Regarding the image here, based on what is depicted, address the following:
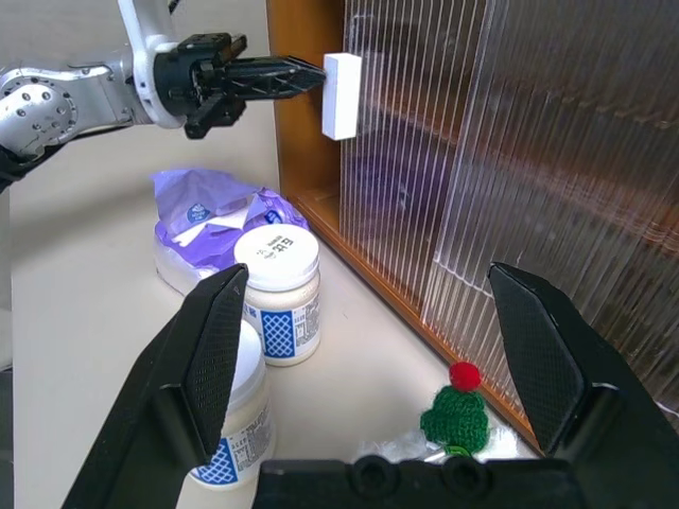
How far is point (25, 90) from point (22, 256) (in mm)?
183

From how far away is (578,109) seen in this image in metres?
0.176

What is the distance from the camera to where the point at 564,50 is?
0.565 ft

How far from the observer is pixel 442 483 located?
6.0 cm

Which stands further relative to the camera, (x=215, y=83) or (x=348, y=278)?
(x=348, y=278)

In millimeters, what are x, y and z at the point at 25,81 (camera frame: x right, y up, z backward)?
(-211, 118, -284)

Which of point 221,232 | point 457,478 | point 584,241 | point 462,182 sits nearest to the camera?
point 457,478

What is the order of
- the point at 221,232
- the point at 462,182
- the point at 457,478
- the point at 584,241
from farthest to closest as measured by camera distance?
the point at 221,232
the point at 462,182
the point at 584,241
the point at 457,478

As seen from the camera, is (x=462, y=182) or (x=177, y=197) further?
(x=177, y=197)

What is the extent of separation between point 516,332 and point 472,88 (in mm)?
164

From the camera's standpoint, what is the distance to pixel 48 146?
318mm

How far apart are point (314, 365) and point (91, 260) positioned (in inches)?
9.57

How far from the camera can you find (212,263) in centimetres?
32.4

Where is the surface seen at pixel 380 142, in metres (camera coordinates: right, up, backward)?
(0.033, 0.078, -0.296)

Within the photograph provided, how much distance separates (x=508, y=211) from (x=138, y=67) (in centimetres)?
25.8

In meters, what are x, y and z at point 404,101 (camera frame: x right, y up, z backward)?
(0.044, 0.095, -0.261)

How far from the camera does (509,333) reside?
0.316 ft

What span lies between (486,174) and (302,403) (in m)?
0.188

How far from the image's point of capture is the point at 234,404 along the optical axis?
19.9cm

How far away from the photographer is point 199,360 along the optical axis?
2.92 inches

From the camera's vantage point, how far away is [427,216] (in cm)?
28.2

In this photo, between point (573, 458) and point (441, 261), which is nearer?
point (573, 458)

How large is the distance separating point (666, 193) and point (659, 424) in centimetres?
13.9
